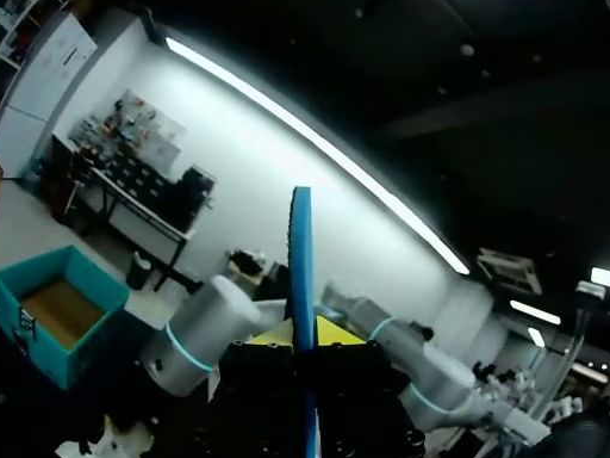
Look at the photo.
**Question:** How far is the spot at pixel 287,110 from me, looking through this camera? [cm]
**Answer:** It's roughly 262.1 centimetres from the lens.

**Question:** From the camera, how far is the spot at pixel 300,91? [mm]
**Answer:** Estimated at 2768 millimetres.

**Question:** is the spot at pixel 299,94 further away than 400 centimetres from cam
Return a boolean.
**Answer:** false

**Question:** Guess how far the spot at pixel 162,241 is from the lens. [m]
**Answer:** Close to 2.821 metres.

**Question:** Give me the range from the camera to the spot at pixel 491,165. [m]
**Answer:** 2.313 metres, roughly.

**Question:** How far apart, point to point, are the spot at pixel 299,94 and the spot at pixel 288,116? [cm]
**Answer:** approx 35.9 centimetres

